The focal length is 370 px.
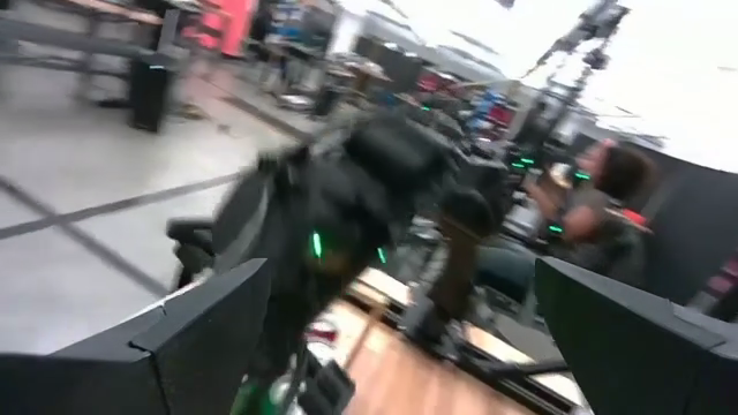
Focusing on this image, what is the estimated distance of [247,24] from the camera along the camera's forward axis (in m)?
5.460

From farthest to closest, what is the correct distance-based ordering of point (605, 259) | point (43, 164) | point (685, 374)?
point (43, 164), point (605, 259), point (685, 374)

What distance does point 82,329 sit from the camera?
54.14 inches

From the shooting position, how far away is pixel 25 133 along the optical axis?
239.3 cm

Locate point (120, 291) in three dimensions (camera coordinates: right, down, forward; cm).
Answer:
(-109.1, 34.9, 160.9)

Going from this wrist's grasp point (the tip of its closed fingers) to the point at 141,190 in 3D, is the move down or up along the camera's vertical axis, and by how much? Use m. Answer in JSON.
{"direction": "up", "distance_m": 0.148}

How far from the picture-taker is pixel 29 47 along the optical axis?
9.216ft

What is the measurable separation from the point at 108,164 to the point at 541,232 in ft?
8.956

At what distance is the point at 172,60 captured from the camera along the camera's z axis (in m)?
3.274

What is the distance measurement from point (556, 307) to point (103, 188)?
2700 millimetres

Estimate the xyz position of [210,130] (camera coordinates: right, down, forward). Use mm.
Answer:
(-1648, -819, 3811)

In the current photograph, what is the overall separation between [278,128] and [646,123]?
4.350 meters

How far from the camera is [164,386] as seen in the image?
0.061 metres

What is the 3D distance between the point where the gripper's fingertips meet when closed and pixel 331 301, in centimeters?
16.3

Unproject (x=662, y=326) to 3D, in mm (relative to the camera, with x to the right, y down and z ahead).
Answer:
(51, 20, 65)

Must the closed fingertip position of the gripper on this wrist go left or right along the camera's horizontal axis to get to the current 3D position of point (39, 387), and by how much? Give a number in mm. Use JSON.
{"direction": "left", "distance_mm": 46}

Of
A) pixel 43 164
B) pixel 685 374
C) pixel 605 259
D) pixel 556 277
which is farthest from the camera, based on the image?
pixel 43 164

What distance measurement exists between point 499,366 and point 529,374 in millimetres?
55

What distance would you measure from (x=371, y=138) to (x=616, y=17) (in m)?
1.675

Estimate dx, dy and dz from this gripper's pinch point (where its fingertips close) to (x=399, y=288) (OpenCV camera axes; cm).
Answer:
(5.6, 16.5, 77.1)

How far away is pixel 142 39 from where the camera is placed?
3446 millimetres

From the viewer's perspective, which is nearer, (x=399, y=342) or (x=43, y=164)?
(x=399, y=342)

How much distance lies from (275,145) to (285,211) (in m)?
4.217

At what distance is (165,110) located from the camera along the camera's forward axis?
3.197 meters

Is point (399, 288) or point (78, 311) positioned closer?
point (399, 288)

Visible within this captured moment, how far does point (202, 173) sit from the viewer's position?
2.934 m

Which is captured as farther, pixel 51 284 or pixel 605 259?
pixel 605 259
